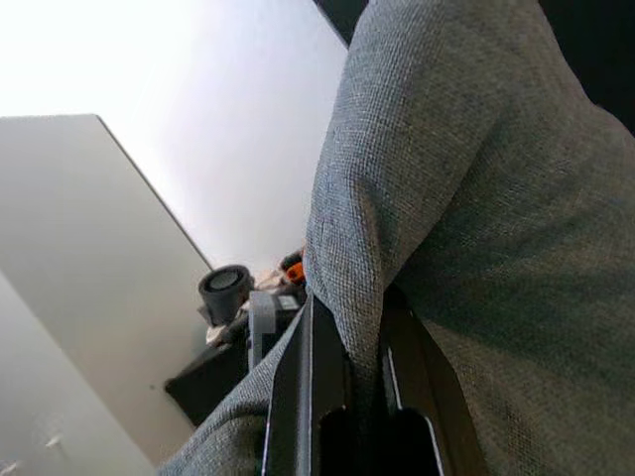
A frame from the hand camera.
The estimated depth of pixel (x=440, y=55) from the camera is 8.1 centimeters.
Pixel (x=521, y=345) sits 9.7 centimeters from the camera.
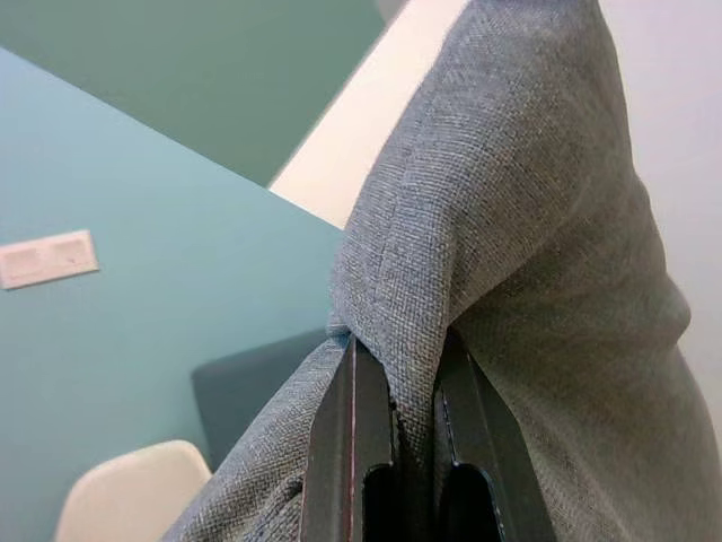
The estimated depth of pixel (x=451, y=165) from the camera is 8.1 centimeters.
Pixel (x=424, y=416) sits 7.6 centimeters from the camera.
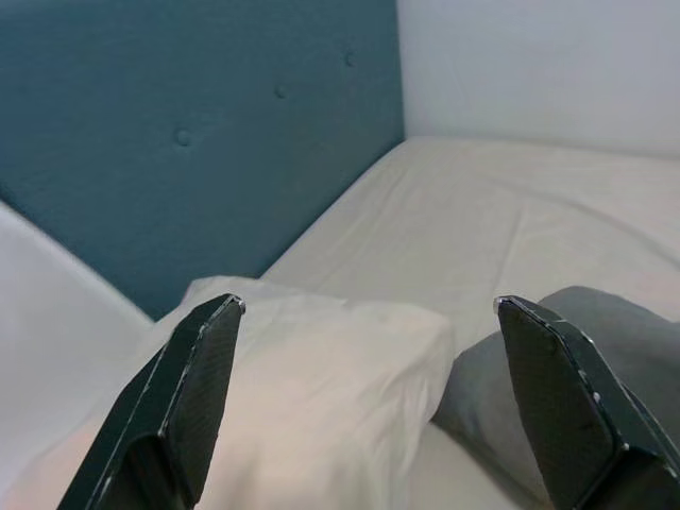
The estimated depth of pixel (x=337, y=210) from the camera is 89.9 centimeters.
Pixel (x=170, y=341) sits 8.4 centimeters from the camera.
